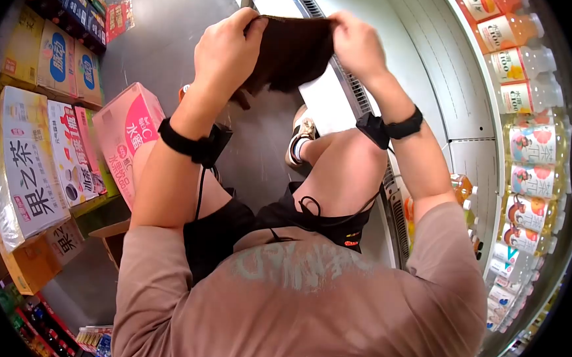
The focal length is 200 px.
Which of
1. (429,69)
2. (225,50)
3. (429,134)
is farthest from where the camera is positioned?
(429,69)

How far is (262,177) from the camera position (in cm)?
87.9

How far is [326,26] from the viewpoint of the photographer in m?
0.251

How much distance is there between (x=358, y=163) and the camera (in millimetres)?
391

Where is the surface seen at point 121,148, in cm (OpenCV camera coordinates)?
(-56.0, -8.9, 51.7)

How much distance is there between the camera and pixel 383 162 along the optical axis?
0.401 meters

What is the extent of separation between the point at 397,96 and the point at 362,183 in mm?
209

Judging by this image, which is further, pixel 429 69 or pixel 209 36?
pixel 429 69

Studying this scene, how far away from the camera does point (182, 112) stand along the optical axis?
0.209 meters

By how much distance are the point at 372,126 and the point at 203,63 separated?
0.864 feet

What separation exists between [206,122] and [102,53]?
109.4 cm

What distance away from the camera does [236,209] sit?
1.605 feet

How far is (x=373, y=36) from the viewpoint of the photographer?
210mm

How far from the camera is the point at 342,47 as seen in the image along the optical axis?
0.767 ft

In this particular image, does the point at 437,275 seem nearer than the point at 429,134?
Yes

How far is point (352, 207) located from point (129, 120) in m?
0.729

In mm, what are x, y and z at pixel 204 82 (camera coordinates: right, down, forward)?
(-92, -108, 197)

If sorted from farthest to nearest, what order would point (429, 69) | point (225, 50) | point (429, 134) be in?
point (429, 69)
point (429, 134)
point (225, 50)

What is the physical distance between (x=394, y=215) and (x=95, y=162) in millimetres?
1069

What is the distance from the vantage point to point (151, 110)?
1.805ft

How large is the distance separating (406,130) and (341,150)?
183mm

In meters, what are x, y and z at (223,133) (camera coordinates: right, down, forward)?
(-0.096, -0.069, 0.293)
